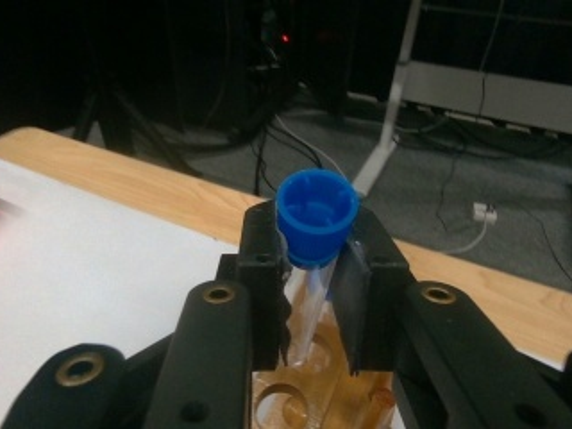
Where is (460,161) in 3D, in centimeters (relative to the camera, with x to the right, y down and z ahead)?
(73.7, -22.4, 167.8)

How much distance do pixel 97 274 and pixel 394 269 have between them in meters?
0.31

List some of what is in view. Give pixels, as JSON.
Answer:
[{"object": "blue-capped tube", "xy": [317, 218]}]

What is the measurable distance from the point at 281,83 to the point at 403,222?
3.091 ft

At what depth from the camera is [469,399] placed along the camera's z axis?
47 mm

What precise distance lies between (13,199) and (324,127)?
5.194ft

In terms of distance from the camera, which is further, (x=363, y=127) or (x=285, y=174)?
(x=363, y=127)

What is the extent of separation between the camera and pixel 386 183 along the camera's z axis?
1543 millimetres

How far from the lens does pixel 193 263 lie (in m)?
0.34

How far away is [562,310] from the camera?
34.4 cm

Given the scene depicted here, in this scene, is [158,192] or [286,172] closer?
[158,192]

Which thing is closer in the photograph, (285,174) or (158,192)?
(158,192)

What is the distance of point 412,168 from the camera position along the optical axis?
162.7 cm

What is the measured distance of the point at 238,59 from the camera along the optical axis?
56.36 inches

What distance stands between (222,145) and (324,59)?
57.0 cm

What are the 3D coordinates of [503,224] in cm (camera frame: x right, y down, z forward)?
(75.7, 3.4, 138.9)

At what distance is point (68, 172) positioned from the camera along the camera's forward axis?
47.0cm

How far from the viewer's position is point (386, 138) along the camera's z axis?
1.62 metres
